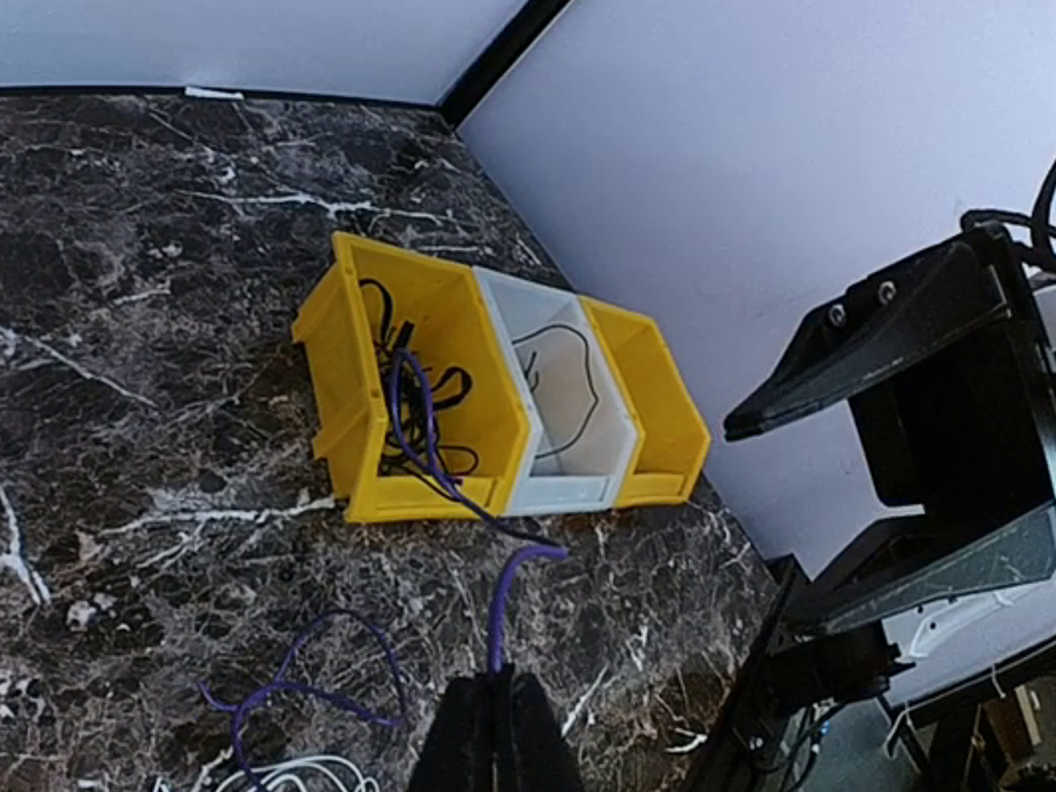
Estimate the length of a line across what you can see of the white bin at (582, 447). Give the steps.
Actual span ≈ 18.4 cm
Edges: (548, 289), (577, 511)
Apparent span = √((577 − 548)² + (511 − 289)²) = 224 px
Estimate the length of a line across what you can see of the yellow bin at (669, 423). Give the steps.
Actual span ≈ 18.4 cm
Edges: (636, 313), (668, 503)
Apparent span = √((668 − 636)² + (503 − 313)²) = 193 px
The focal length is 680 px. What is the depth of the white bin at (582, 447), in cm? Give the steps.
Distance from the camera = focal length × actual span ÷ apparent span = 680 × 18.4 ÷ 224 = 55.9 cm
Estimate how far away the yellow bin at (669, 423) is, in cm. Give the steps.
Distance from the camera = focal length × actual span ÷ apparent span = 680 × 18.4 ÷ 193 = 64.8 cm
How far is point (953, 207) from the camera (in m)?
0.573
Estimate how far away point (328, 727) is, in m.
0.316
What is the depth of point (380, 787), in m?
0.310
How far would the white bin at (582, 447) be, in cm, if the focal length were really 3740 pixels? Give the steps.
Distance from the camera = focal length × actual span ÷ apparent span = 3740 × 18.4 ÷ 224 = 307.2 cm
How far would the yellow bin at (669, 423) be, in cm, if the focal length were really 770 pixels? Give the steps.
Distance from the camera = focal length × actual span ÷ apparent span = 770 × 18.4 ÷ 193 = 73.4 cm
